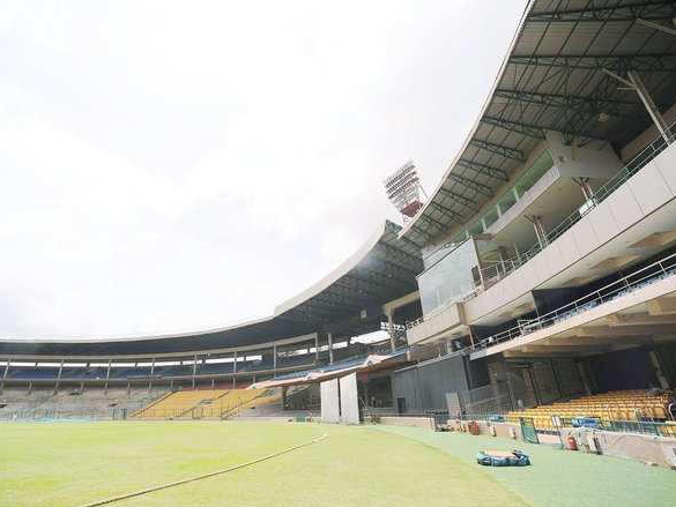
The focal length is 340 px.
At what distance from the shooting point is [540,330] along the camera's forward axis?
1859cm

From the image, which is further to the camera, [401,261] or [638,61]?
[401,261]

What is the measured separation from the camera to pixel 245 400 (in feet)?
173

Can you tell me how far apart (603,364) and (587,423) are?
14660 millimetres

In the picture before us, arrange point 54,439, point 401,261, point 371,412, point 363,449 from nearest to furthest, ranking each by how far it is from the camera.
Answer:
point 363,449, point 54,439, point 371,412, point 401,261

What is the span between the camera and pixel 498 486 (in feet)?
23.5

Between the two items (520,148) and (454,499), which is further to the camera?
(520,148)

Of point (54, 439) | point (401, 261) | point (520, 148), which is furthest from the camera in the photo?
point (401, 261)

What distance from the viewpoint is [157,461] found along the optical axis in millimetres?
9668

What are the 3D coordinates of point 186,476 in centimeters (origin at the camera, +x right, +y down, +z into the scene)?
(-332, 491, 744)

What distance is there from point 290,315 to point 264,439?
36.2 meters

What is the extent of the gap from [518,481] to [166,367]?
72536 mm

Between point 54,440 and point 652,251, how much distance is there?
31277 mm

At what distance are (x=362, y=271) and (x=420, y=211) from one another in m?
12.5

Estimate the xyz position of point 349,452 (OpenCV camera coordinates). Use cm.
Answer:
(41, 710, 1213)

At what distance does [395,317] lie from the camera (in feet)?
179

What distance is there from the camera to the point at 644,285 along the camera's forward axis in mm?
13222

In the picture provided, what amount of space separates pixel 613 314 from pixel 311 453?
13.5 metres

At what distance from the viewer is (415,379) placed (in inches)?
1190

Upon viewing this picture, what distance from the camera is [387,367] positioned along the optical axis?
1509 inches

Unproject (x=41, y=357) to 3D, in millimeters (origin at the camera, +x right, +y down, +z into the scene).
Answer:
(-55520, 19568, 63510)

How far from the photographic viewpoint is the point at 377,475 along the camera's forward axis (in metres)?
8.13
